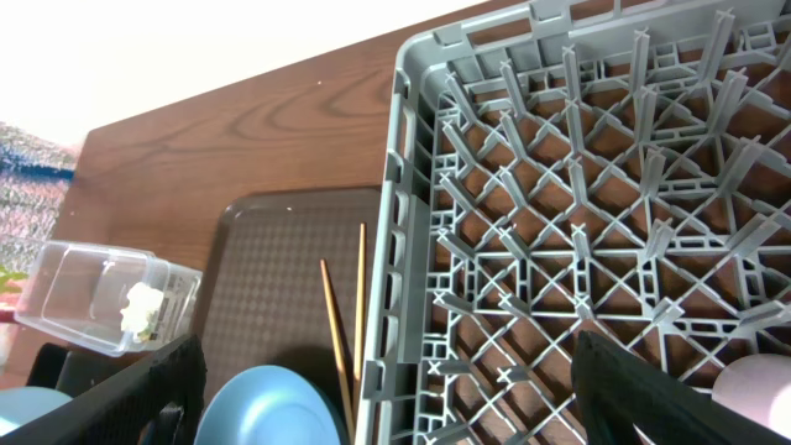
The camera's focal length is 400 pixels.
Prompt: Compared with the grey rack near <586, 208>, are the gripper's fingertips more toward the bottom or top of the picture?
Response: bottom

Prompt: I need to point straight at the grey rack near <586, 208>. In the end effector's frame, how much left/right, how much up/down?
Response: right 7.0 inches and down 2.8 inches

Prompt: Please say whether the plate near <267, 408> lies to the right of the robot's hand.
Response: no

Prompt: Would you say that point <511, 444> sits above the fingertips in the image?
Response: no

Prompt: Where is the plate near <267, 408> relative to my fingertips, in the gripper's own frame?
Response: left 5.6 inches, down 12.3 inches and forward 9.9 inches

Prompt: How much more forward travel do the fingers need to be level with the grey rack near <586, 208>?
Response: ~10.6 inches

